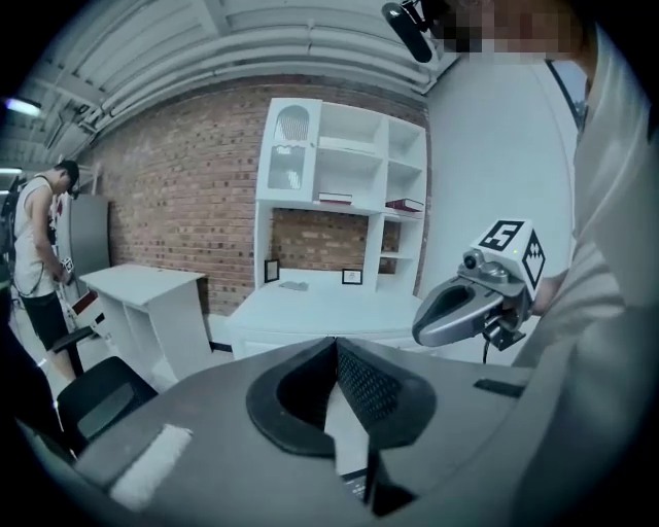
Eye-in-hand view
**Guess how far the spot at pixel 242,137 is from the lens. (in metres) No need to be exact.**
Roughly 0.92 m from the viewpoint.

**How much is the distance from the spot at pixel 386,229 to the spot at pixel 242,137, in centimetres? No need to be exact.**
roughly 137 cm

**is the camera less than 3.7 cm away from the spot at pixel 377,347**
no

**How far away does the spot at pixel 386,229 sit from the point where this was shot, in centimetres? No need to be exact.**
Somewhere near 120 cm.

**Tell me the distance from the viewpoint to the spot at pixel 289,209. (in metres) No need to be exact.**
The depth is 1.08 m.

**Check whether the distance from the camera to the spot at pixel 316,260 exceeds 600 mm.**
yes

